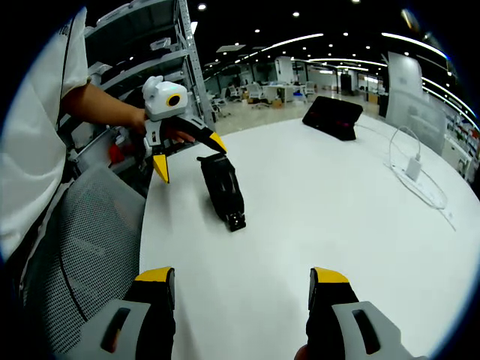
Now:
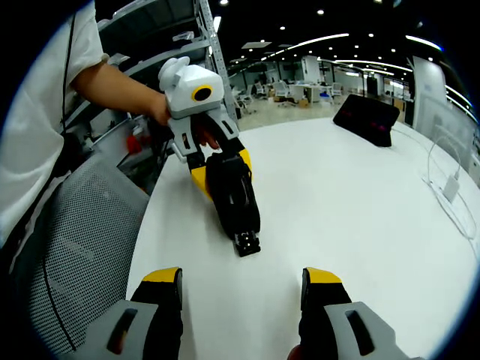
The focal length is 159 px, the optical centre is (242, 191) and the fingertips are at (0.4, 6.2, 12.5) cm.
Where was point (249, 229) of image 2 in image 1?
[236, 211]
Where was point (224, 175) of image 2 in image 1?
[216, 170]
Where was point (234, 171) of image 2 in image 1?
[223, 166]
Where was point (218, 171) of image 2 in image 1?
[212, 167]
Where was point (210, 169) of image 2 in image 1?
[205, 167]
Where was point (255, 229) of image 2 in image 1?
[240, 210]
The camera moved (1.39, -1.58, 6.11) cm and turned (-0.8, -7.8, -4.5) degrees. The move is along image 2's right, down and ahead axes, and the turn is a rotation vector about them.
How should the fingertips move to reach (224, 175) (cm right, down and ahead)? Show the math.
In image 1: (216, 170)
Lens distortion: small
Without the rotation = (216, 170) rotated by (0.8, 7.8, 4.5) degrees = (240, 167)
Parallax in x = 240 - 224 = 16 px
Pixels from centre = 240 - 242 = -2 px
Depth = (focal length * move right - pixels from centre * move ahead) / parallax = (159 * 1.39 - (-2) * 6.11) / 16 = (221.01 - (-12.22)) / 16 = 233.23 / 16 = 14.6 cm
Right of the camera = (x - centre x) * depth / focal length = (224 - 242) * 14.6 / 159 = -1.7 cm
Down from the camera = (y - centre y) * depth / focal length = (175 - 191) * 14.6 / 159 = -1.5 cm
Offset = (right, down, depth) - fingertips = (-1.7, -1.5, 14.6) - (0.4, 6.2, 12.5) = (-2.1, -7.7, 2.1) cm
If I closed now, would that point be between the fingertips? no
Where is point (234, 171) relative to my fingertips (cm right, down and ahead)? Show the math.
In image 1: (223, 166)
Lens distortion: small
Without the rotation = (223, 166) rotated by (0.8, 7.8, 4.5) degrees = (247, 163)
Parallax in x = 247 - 234 = 13 px
Pixels from centre = 247 - 242 = 5 px
Depth = (focal length * move right - pixels from centre * move ahead) / parallax = (159 * 1.39 - 5 * 6.11) / 13 = (221.01 - 30.55) / 13 = 190.46 / 13 = 14.7 cm
Right of the camera = (x - centre x) * depth / focal length = (234 - 242) * 14.7 / 159 = -0.7 cm
Down from the camera = (y - centre y) * depth / focal length = (171 - 191) * 14.7 / 159 = -1.8 cm
Offset = (right, down, depth) - fingertips = (-0.7, -1.8, 14.7) - (0.4, 6.2, 12.5) = (-1.1, -8.0, 2.2) cm
If I closed now, would that point be between the fingertips? no
